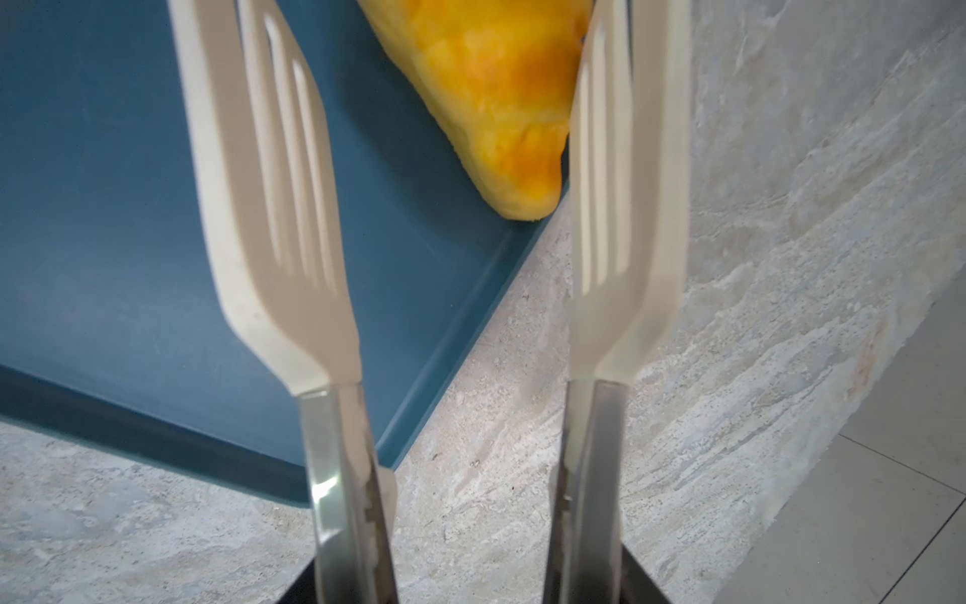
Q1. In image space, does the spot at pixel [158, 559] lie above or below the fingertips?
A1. below

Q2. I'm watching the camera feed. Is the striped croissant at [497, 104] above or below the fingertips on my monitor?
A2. above

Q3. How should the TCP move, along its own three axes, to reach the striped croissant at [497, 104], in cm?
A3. 1.0 cm to the right, 9.6 cm up, 4.8 cm forward

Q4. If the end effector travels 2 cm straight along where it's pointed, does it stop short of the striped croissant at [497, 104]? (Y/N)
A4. Y

